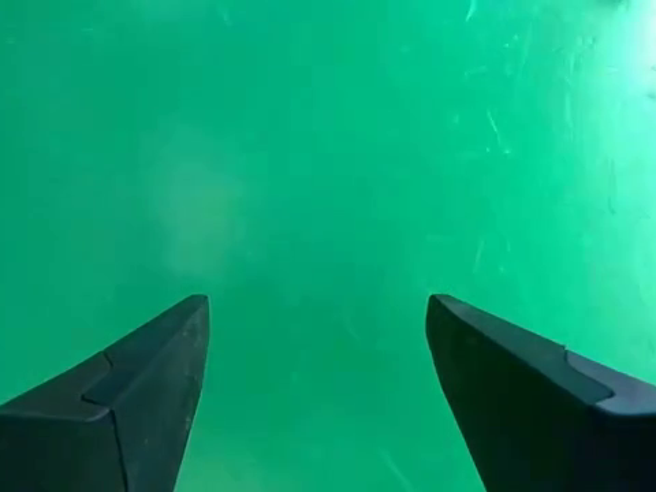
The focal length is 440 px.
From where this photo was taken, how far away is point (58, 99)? Roughly 17.4 cm.
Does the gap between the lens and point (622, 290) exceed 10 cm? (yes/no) yes
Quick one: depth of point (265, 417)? 17.2 cm from the camera.
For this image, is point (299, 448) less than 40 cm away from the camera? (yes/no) yes
